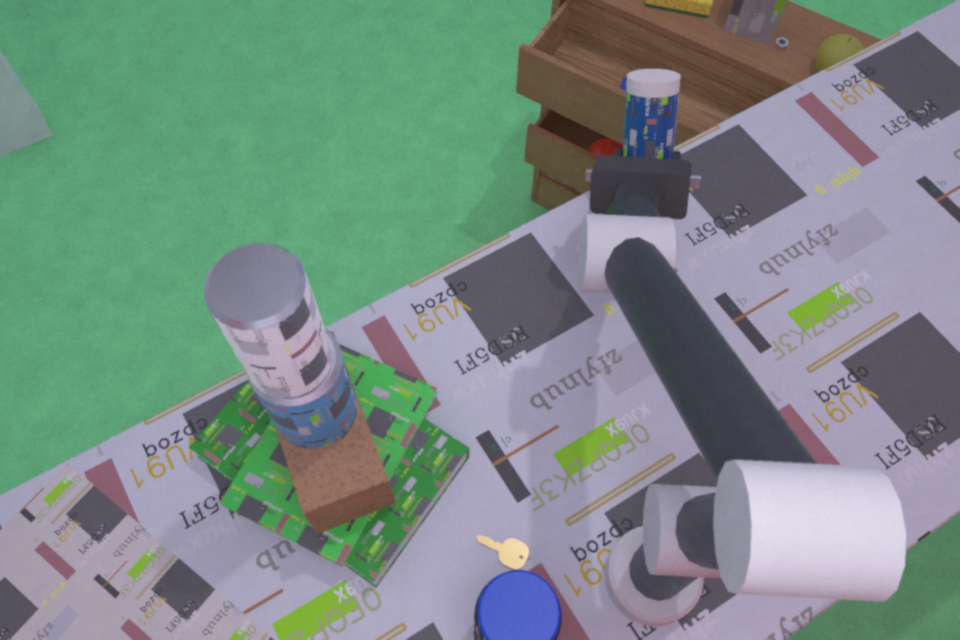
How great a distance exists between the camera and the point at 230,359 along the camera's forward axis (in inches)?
71.18

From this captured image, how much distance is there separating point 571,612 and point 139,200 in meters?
1.621

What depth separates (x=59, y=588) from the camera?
0.783 meters

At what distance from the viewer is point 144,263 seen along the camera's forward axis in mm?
1918

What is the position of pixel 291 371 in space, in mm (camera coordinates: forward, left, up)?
(589, 134, -37)

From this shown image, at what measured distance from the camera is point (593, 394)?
2.883ft

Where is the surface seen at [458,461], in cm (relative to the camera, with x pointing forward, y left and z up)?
(81.2, 2.1, -13.9)

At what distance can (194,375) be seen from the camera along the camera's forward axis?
1.790 m

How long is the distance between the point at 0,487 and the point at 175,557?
1.111 m

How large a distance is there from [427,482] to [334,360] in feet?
0.691

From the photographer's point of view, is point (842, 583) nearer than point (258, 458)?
Yes

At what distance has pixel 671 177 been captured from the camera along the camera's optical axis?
798mm

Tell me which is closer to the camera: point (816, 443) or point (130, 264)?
point (816, 443)

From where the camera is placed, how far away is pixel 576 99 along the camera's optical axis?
4.607ft

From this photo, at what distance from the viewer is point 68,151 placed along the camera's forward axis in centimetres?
206.5

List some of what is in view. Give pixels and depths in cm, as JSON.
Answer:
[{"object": "key", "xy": [508, 551], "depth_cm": 79.9}]

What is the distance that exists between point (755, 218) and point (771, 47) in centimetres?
52.5

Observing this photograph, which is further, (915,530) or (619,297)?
(915,530)
